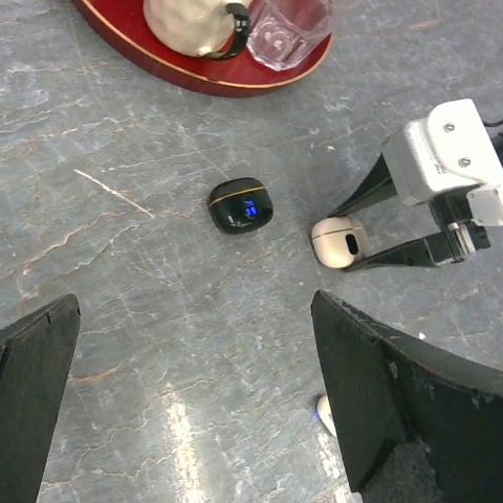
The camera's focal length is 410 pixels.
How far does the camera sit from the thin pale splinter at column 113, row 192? 31.6 cm
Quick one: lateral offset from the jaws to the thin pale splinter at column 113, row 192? 6.4 cm to the left
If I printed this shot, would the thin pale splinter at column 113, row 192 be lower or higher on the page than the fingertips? higher
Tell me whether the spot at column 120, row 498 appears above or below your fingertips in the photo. below
